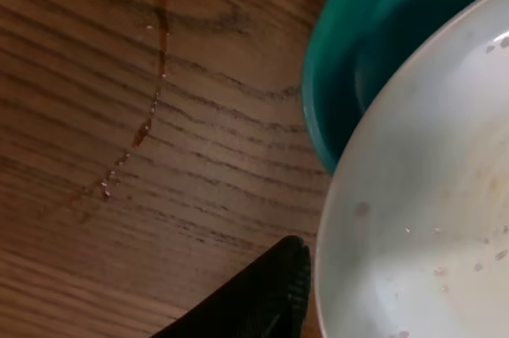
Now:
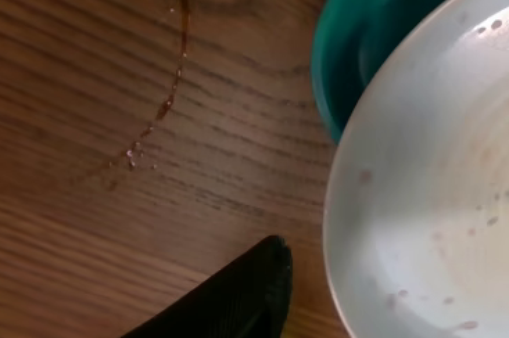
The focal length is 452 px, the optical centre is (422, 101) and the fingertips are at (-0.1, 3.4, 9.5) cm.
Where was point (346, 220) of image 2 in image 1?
[341, 258]
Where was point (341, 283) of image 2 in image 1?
[337, 325]
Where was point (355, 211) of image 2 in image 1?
[352, 247]
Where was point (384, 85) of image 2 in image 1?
[385, 108]
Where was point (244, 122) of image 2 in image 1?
[229, 148]
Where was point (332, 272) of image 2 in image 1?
[324, 315]
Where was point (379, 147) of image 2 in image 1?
[378, 176]
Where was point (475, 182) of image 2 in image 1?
[482, 213]
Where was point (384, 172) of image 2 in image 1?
[384, 204]
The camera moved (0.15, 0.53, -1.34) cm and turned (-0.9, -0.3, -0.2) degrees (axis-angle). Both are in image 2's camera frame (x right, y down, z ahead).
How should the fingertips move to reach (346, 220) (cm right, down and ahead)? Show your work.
In image 1: (341, 258)
Lens distortion: small
With the camera's turn undone = (341, 258) rotated by (0.9, 0.3, 0.2) degrees = (343, 250)
Parallax in y = 250 − 220 = 30 px
Pixels from centre = 250 − 101 = 149 px
Depth = (focal length × move down − pixels from centre × move ahead) ÷ parallax = (452 × 0.53 − 149 × (-1.34)) ÷ 30 = (239.56 − (-199.66)) ÷ 30 = 439.22 ÷ 30 = 14.6 cm
Right of the camera = (x − centre x) × depth ÷ focal length = (346 − 422) × 14.6 ÷ 452 = -2.5 cm
Down from the camera = (y − centre y) × depth ÷ focal length = (220 − 101) × 14.6 ÷ 452 = 3.8 cm
From the fingertips = (right, down, depth) − fingertips = (-2.5, 3.8, 14.6) − (-0.1, 3.4, 9.5) = (-2.4, 0.4, 5.1) cm
Would the fingertips close on that exact spot? no
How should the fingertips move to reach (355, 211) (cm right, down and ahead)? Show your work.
In image 1: (352, 247)
Lens distortion: small
With the camera's turn undone = (352, 247) rotated by (0.9, 0.3, 0.2) degrees = (354, 239)
Parallax in y = 239 − 211 = 28 px
Pixels from centre = 239 − 101 = 138 px
Depth = (focal length × move down − pixels from centre × move ahead) ÷ parallax = (452 × 0.53 − 138 × (-1.34)) ÷ 28 = (239.56 − (-184.92)) ÷ 28 = 424.48 ÷ 28 = 15.2 cm
Right of the camera = (x − centre x) × depth ÷ focal length = (355 − 422) × 15.2 ÷ 452 = -2.3 cm
Down from the camera = (y − centre y) × depth ÷ focal length = (211 − 101) × 15.2 ÷ 452 = 3.7 cm
From the fingertips = (right, down, depth) − fingertips = (-2.3, 3.7, 15.2) − (-0.1, 3.4, 9.5) = (-2.2, 0.3, 5.7) cm
Would the fingertips close on that exact spot? no
